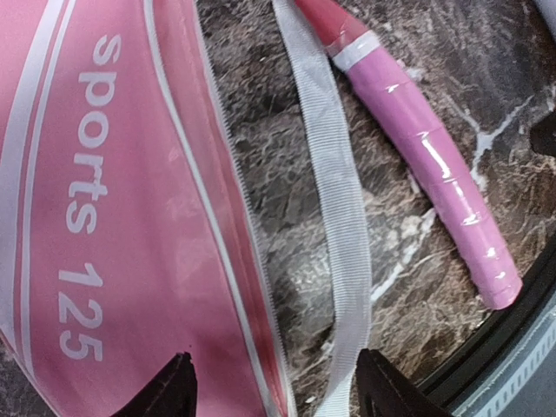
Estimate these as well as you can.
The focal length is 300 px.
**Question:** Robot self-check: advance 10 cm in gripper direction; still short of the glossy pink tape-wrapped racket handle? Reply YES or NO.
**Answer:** NO

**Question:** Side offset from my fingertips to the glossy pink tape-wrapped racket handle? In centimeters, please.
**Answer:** 7.4 cm to the right

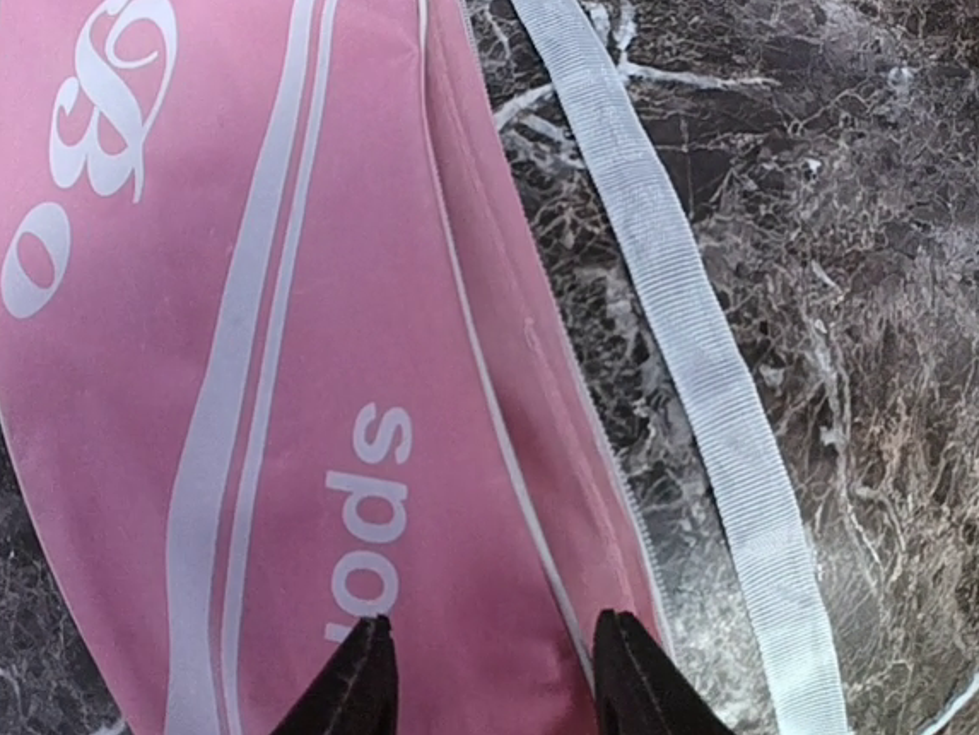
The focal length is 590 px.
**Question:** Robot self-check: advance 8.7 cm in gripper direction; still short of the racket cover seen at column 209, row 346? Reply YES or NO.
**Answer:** NO

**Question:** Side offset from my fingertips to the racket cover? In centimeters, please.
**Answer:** 6.3 cm to the left

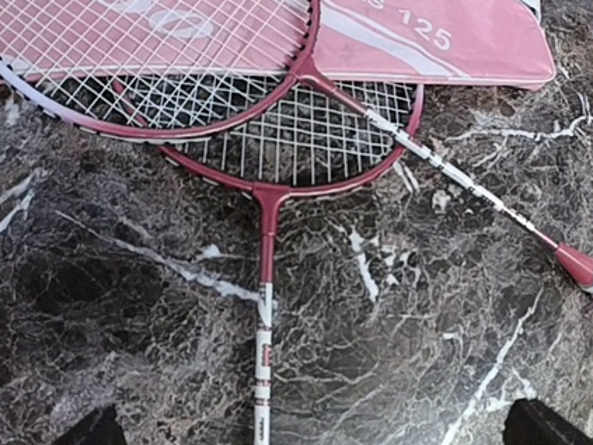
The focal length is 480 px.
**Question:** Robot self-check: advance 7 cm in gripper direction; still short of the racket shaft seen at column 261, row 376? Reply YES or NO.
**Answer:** YES

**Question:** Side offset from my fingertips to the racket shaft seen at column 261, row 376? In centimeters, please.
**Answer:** 2.4 cm to the left

